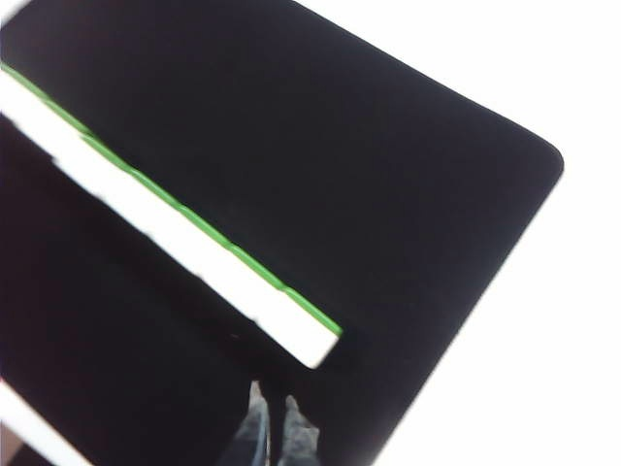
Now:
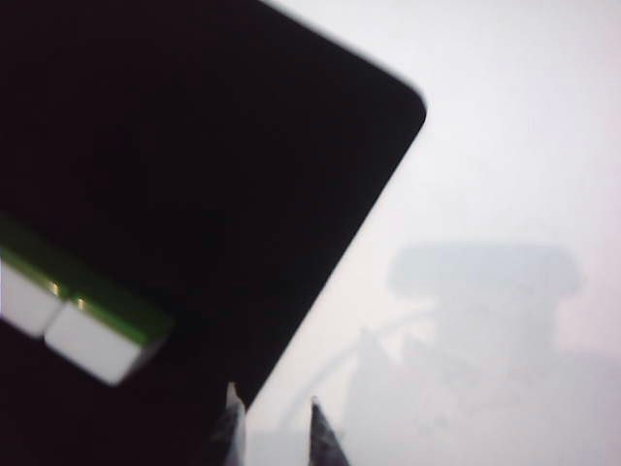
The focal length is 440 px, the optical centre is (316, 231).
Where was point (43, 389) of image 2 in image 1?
[223, 383]
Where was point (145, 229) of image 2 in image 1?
[318, 250]
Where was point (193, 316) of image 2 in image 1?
[356, 328]
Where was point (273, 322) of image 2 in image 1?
[427, 340]
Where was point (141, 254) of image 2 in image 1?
[313, 271]
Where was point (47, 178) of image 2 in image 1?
[243, 205]
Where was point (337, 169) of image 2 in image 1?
[484, 209]
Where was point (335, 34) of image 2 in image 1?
[478, 103]
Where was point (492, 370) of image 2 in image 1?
out of view
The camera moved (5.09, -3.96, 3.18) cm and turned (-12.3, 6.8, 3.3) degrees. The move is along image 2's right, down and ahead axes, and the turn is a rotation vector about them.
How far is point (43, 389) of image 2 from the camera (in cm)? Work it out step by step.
In image 1: (223, 383)
Lens distortion: small
With the camera's turn undone = (223, 383) rotated by (12.3, -6.8, -3.3) degrees = (179, 292)
Shift in x = 179 - 43 = 136 px
Pixels from centre = 179 - 316 = -137 px
Depth = (focal length × move right - pixels from centre × move ahead) / shift = (440 × 5.09 - (-137) × 3.18) / 136 = (2239.6 - (-435.66)) / 136 = 2675.26 / 136 = 19.7 cm
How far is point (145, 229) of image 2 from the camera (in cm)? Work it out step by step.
In image 1: (318, 250)
Lens distortion: small
With the camera's turn undone = (318, 250) rotated by (12.3, -6.8, -3.3) degrees = (263, 156)
Shift in x = 263 - 145 = 118 px
Pixels from centre = 263 - 316 = -53 px
Depth = (focal length × move right - pixels from centre × move ahead) / shift = (440 × 5.09 - (-53) × 3.18) / 118 = (2239.6 - (-168.54)) / 118 = 2408.14 / 118 = 20.4 cm
